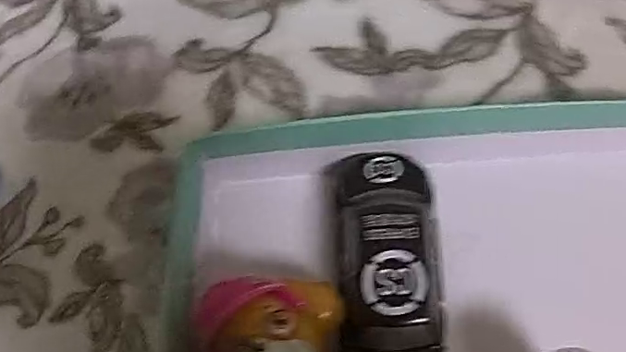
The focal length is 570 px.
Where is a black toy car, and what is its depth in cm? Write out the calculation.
Pixel: (380, 191)
Edges: (338, 265), (437, 260)
Apparent size = sqrt((437 - 338)^2 + (265 - 260)^2) = 99 px
Real size: about 3.0 cm
Depth = focal length * real size / apparent size = 570 * 3.0 / 99 = 17.3 cm
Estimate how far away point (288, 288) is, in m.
0.159
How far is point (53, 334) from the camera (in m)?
0.203
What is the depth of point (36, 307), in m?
0.209
